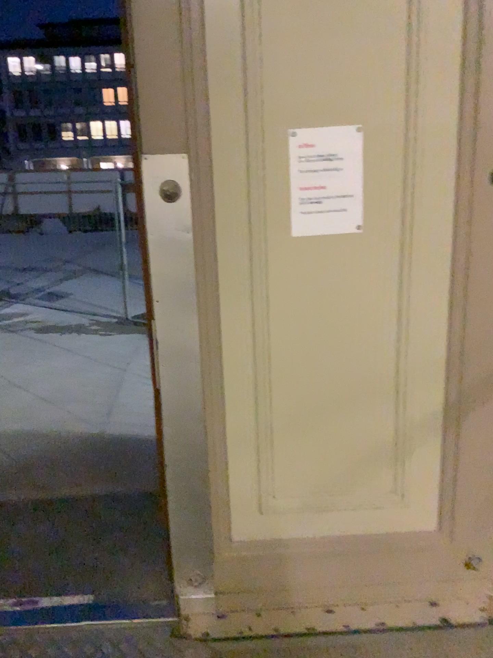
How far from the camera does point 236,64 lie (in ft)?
4.87

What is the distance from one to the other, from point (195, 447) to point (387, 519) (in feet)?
2.27

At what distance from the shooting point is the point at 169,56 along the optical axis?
4.83 ft

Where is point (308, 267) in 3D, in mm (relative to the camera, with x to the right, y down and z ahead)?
(187, -162, 1624)

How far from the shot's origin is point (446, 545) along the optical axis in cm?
184

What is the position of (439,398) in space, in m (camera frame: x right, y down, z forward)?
(0.61, 0.24, 1.72)

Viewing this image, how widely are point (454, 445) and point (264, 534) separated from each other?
27.2 inches

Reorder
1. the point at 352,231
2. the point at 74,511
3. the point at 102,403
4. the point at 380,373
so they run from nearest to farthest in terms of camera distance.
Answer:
the point at 352,231 → the point at 380,373 → the point at 74,511 → the point at 102,403

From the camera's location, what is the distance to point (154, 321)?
5.42ft

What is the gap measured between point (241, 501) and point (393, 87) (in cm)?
134

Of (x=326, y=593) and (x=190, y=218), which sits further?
(x=326, y=593)

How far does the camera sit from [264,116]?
1.51 meters

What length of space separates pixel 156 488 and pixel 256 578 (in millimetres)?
1026

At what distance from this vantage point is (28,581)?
7.02ft

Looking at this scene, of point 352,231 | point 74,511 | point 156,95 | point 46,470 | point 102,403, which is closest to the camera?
point 156,95

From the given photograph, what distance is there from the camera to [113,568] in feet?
7.19

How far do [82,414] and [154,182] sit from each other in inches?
111

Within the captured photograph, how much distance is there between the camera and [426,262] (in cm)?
162

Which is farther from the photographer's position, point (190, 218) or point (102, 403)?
point (102, 403)

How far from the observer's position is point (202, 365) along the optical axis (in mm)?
1670

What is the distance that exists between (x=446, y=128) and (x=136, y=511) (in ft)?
6.89

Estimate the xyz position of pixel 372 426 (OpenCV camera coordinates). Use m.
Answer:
(0.41, 0.34, 1.75)

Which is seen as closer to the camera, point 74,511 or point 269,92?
point 269,92
